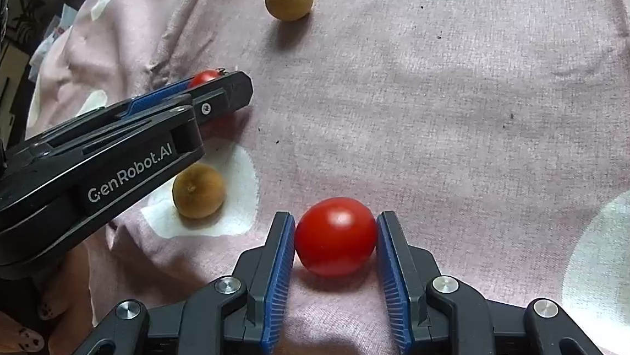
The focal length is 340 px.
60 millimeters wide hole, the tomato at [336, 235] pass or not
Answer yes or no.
Yes.
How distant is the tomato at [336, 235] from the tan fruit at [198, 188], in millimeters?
Roughly 74 millimeters.
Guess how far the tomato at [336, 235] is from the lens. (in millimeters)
Roughly 111 millimeters.
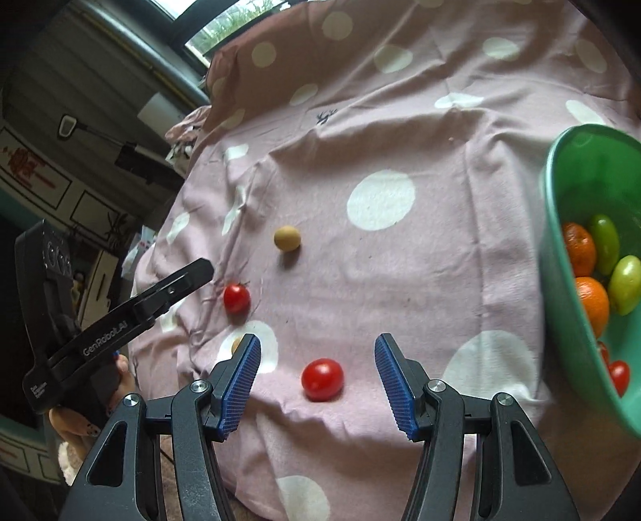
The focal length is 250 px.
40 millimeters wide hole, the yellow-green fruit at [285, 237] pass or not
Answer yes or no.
Yes.
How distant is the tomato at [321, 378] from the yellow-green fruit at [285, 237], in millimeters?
Roughly 137 millimeters.
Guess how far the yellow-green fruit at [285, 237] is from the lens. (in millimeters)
Roughly 236 millimeters.
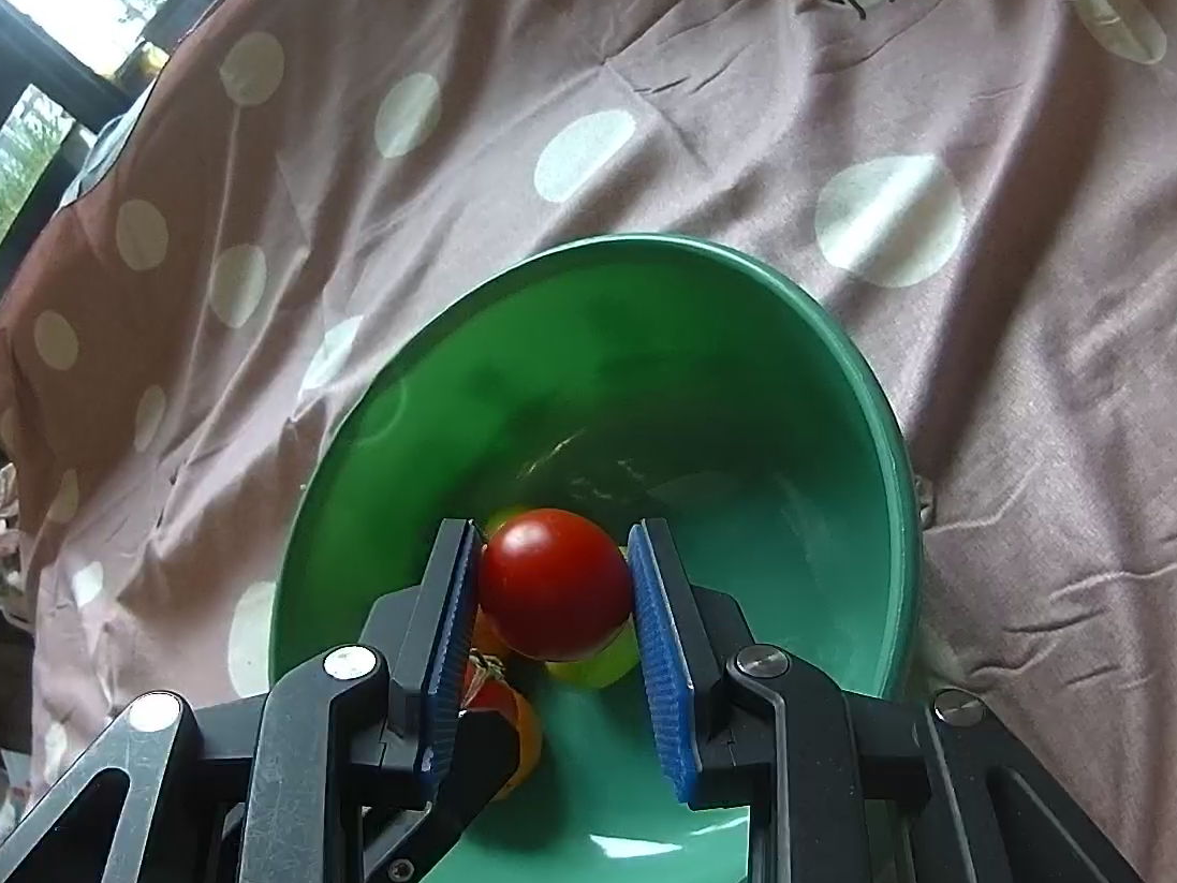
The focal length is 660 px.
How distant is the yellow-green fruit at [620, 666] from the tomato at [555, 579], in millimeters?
Roughly 100 millimeters.
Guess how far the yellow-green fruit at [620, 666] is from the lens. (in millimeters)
Roughly 194 millimeters.
